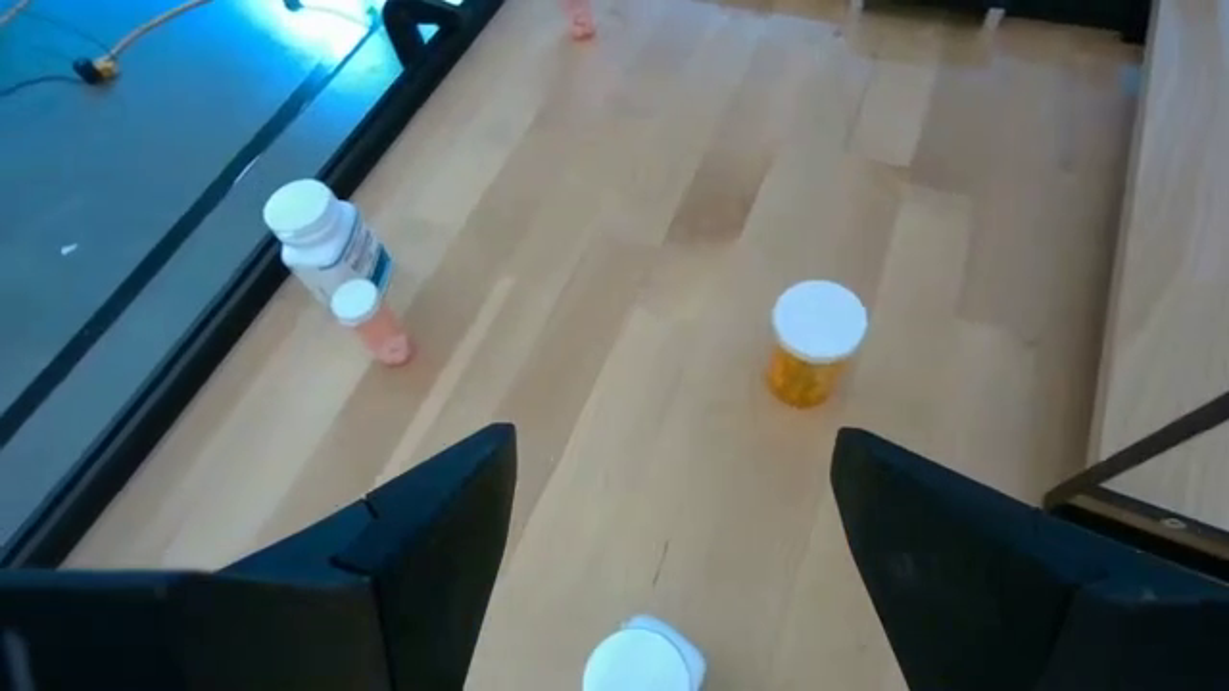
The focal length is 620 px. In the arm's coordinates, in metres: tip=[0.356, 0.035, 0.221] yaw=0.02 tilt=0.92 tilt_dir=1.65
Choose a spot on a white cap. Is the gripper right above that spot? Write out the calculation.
White cap: pixel (817, 313)
Going straight down, the gripper lands at: (675, 624)
Offset right in the picture ≈ 0.077 m
Offset up in the picture ≈ 0.139 m
Picture right, in the arm's axes = (cos(yaw), sin(yaw)) = (cos(0.02), sin(0.02)) = (1.000, 0.020)
Picture up, in the arm's axes = (-sin(yaw), cos(yaw)) = (-0.020, 1.000)
Move = offset right × picture right + offset up × picture up = 0.077 × (1.000, 0.020) + 0.139 × (-0.020, 1.000) = (0.074, 0.141) m
New position = tip + move = (0.356, 0.035) + (0.074, 0.141) = (0.430, 0.176) m
Distance to move = √(0.074² + 0.141²) = 0.159 m
Lined up (within 0.02 m)? 0.159 ≥ 0.02, so no
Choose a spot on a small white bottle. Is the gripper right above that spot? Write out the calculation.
Small white bottle: pixel (335, 252)
Going straight down, the gripper lands at: (675, 624)
Offset right in the picture ≈ -0.192 m
Offset up in the picture ≈ 0.204 m
Picture right, in the arm's axes = (cos(yaw), sin(yaw)) = (cos(0.02), sin(0.02)) = (1.000, 0.020)
Picture up, in the arm's axes = (-sin(yaw), cos(yaw)) = (-0.020, 1.000)
Move = offset right × picture right + offset up × picture up = -0.192 × (1.000, 0.020) + 0.204 × (-0.020, 1.000) = (-0.196, 0.200) m
New position = tip + move = (0.356, 0.035) + (-0.196, 0.200) = (0.160, 0.235) m
Distance to move = √((-0.196)² + 0.200²) = 0.280 m
Lined up (within 0.02 m)? 0.280 ≥ 0.02, so no
